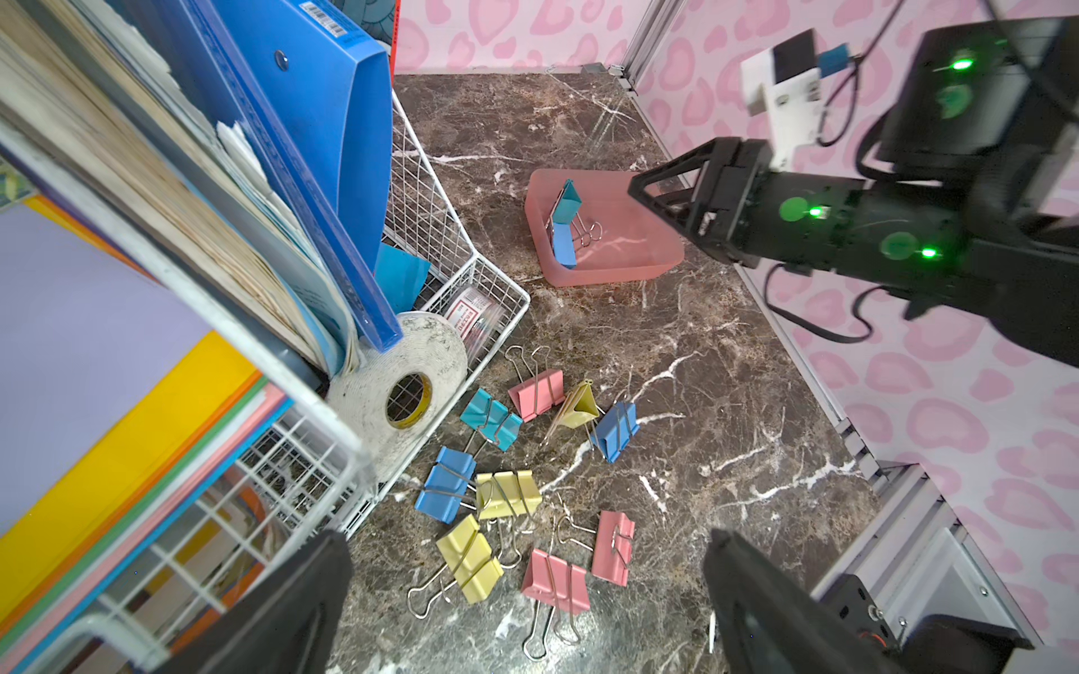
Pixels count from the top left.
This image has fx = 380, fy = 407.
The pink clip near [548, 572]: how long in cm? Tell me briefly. Estimated 5.4 cm.
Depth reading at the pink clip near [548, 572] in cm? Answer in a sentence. I'd estimate 30.8 cm.
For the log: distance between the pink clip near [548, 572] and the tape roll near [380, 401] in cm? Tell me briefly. About 18.9 cm, straight-line.
